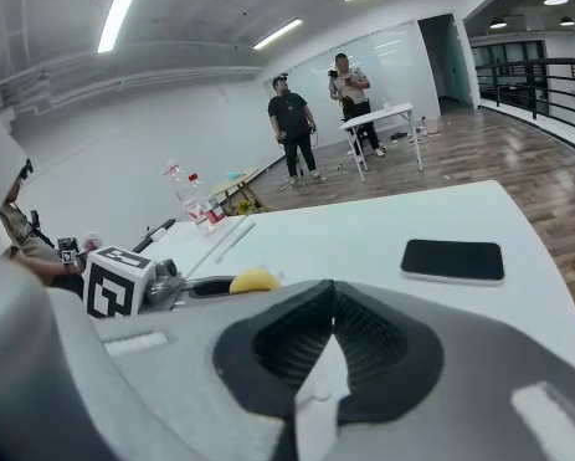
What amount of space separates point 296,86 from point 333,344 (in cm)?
536.1

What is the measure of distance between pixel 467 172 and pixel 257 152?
444.8 cm

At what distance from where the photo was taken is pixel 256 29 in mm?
2984

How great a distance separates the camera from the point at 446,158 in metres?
1.508

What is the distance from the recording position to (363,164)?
7.995 feet

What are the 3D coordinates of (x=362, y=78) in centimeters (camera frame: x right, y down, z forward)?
(91.5, -203.1, 185.8)

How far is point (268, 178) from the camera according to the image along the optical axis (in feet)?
13.112

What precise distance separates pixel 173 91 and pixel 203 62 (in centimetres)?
93.6

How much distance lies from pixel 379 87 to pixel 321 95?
147.6 centimetres

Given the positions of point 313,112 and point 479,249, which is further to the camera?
point 313,112

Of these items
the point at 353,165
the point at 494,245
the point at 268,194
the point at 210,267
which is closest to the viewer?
the point at 494,245

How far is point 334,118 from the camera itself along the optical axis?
4.058 meters

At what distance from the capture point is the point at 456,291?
18.2 cm

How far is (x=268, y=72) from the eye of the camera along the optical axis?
13.385ft

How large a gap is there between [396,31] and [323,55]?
1.805m

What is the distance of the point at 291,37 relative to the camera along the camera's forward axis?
10.541 ft

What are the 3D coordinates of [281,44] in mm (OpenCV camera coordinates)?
(-466, -4624, 3420)

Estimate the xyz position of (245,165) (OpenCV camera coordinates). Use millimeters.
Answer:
(-1037, -1478, 4317)

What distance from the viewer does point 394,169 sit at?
1906mm

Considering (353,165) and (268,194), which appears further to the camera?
(268,194)

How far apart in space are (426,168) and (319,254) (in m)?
1.975

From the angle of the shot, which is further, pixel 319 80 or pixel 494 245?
pixel 319 80

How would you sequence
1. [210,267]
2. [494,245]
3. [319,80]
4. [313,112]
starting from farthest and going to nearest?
[313,112] > [319,80] > [210,267] > [494,245]
